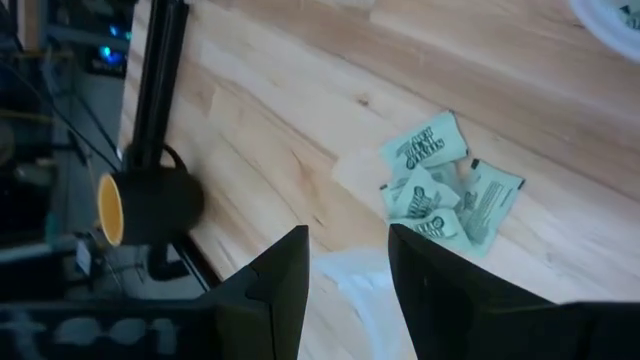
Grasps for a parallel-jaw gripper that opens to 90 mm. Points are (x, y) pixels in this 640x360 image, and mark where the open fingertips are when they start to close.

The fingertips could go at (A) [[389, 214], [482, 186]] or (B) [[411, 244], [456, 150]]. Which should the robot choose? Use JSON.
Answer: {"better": "B", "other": "slips"}

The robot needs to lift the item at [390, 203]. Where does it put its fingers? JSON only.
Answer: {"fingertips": [[418, 240], [441, 151]]}

